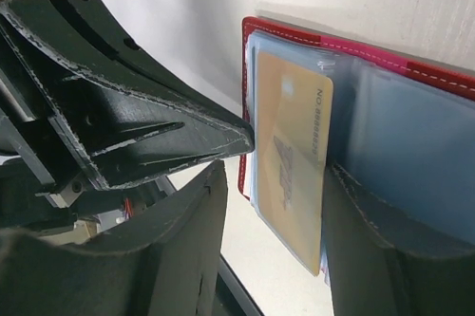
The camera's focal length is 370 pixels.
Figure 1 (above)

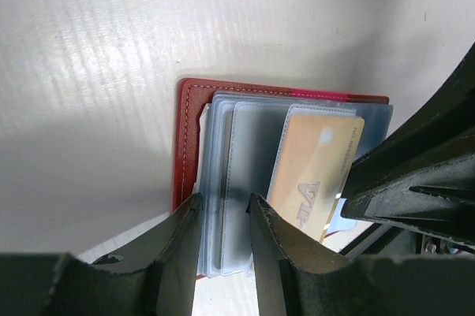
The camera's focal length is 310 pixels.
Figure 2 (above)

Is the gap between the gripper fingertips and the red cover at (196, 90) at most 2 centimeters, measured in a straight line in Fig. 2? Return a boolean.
False

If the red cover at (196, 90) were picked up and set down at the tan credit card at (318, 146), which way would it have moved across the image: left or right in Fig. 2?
right

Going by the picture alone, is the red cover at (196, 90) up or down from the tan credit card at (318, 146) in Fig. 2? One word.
up

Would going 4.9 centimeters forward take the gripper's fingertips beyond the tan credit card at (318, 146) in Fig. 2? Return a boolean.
True

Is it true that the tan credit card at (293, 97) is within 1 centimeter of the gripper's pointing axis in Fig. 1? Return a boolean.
False

